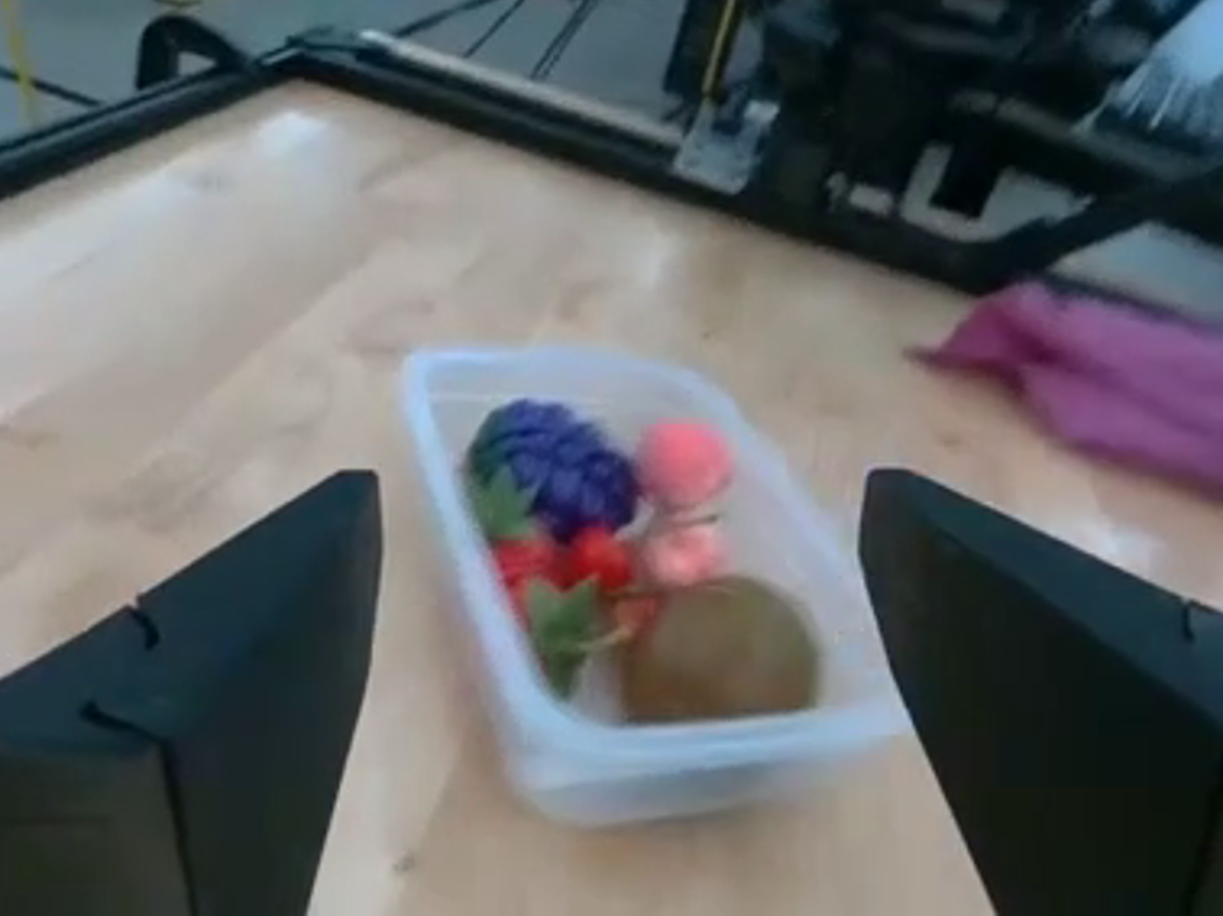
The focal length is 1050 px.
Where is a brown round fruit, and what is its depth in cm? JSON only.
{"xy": [726, 658], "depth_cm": 27.4}
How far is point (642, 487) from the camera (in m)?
0.357
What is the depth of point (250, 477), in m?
0.365
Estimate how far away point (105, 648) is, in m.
0.068
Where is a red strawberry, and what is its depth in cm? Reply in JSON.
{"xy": [596, 561], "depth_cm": 33.2}
